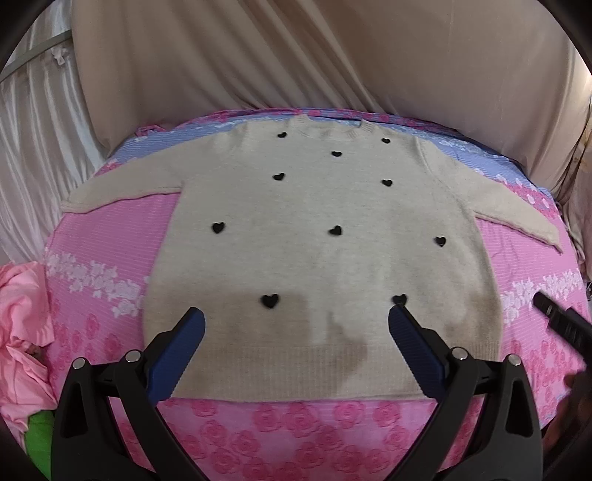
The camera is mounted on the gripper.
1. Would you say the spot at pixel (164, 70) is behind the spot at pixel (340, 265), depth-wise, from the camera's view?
yes
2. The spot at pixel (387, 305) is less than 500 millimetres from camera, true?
yes
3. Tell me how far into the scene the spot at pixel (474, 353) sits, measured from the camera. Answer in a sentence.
The camera is separated from the spot at pixel (474, 353) by 194 millimetres.
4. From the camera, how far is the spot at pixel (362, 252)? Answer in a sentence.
The distance from the camera to the spot at pixel (362, 252) is 288 millimetres.
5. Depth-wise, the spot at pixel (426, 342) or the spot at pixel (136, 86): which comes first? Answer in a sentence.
Of the spot at pixel (426, 342) and the spot at pixel (136, 86), the lower depth value goes to the spot at pixel (426, 342).
